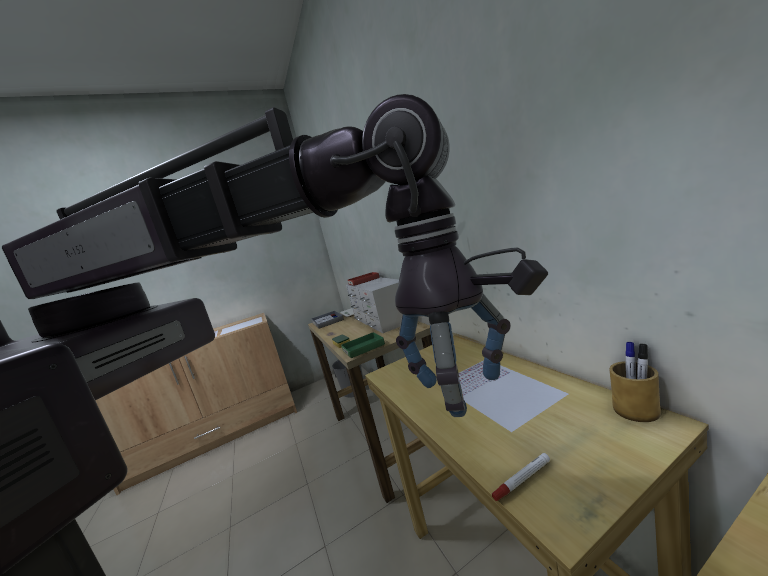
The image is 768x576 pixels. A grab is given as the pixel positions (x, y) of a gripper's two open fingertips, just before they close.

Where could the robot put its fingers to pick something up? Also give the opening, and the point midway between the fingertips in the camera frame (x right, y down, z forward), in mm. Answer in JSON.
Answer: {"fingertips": [[514, 465], [540, 488]], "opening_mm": 61, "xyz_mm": [275, 363, 568]}

